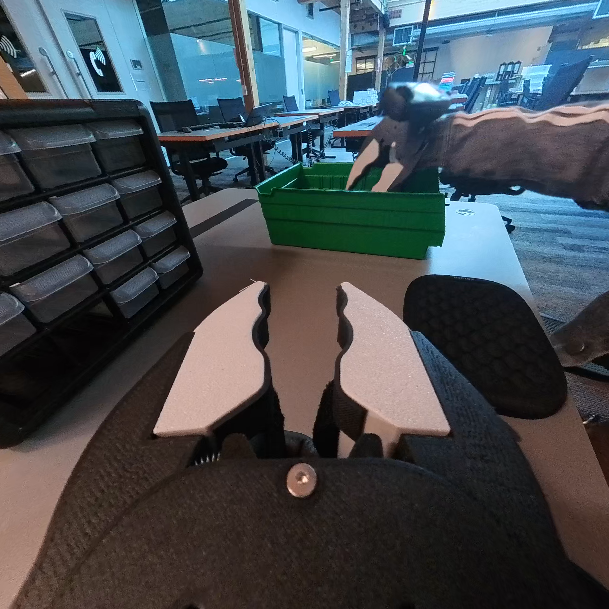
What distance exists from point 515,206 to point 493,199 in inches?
8.97

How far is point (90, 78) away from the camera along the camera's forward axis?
3618 mm

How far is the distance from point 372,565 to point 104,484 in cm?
5.3

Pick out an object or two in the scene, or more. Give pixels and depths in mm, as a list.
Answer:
- black cabinet (158, 184): 303 mm
- bin (349, 217): 390 mm
- grey table (329, 263): 409 mm

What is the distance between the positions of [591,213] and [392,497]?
136.61 inches

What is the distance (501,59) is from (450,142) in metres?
7.372

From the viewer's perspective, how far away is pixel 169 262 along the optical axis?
324 mm

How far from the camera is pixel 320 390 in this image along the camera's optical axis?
9.02 inches

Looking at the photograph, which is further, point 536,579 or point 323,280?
point 323,280

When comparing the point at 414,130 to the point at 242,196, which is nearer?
the point at 414,130

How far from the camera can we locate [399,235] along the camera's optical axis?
15.06 inches

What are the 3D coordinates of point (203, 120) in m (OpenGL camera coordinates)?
(-1.776, 3.227, -4.478)

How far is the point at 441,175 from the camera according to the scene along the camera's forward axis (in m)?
0.435

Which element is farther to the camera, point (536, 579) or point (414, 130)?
point (414, 130)

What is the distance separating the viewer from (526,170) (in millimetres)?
370

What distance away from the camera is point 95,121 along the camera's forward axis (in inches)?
8.94

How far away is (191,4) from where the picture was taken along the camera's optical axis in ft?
13.427

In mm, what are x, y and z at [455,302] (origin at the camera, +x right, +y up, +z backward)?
(169, 2, -287)
